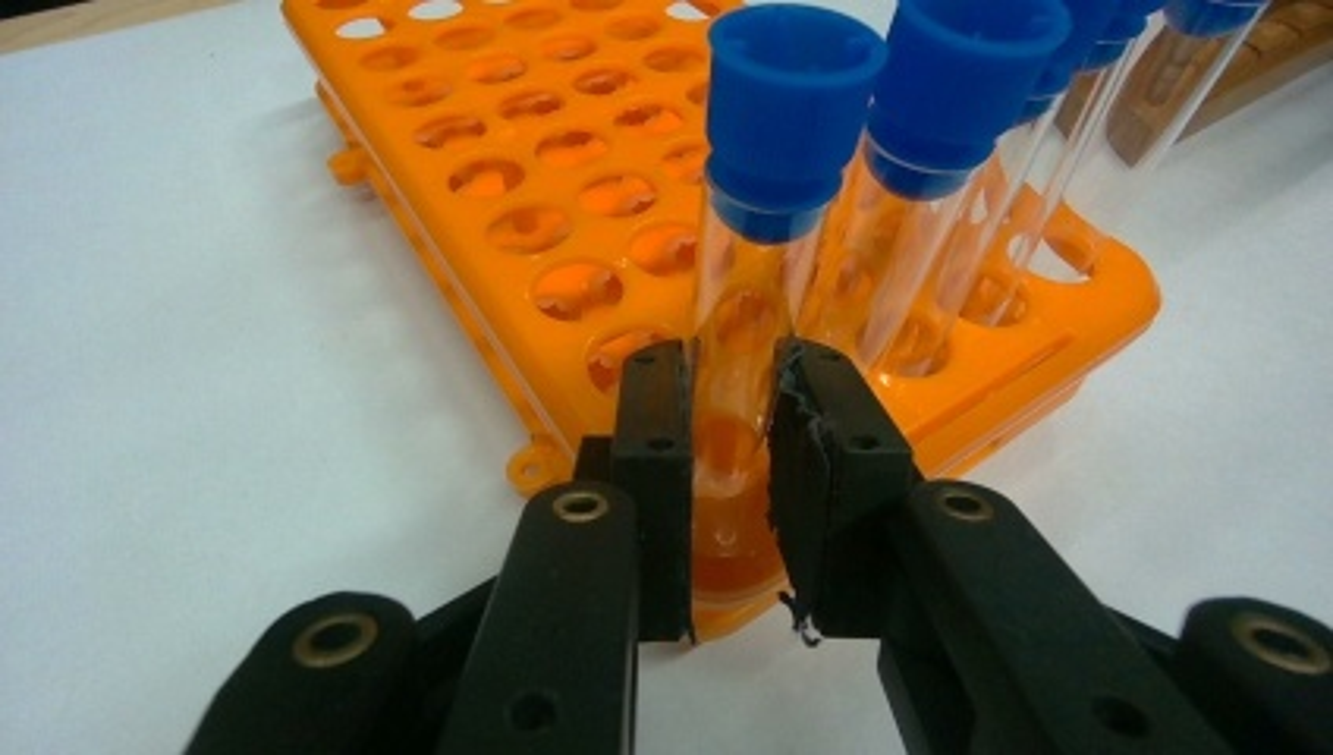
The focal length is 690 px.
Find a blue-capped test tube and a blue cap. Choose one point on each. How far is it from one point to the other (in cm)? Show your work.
Blue-capped test tube: at (969, 48), depth ≈ 5.4 cm
Blue cap: at (796, 55), depth ≈ 5.9 cm
Offset across the image ≈ 1.3 cm
Depth offset = 5.9 − 5.4 = 0.5 cm
Straight-line distance = √(offset across the image² + depth offset²) = √(1.3² + 0.5²) = 1.4 cm
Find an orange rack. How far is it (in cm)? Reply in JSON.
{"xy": [517, 108], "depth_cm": 18.3}
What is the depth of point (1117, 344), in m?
0.135
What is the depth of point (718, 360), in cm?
8.0
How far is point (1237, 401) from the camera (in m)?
0.181
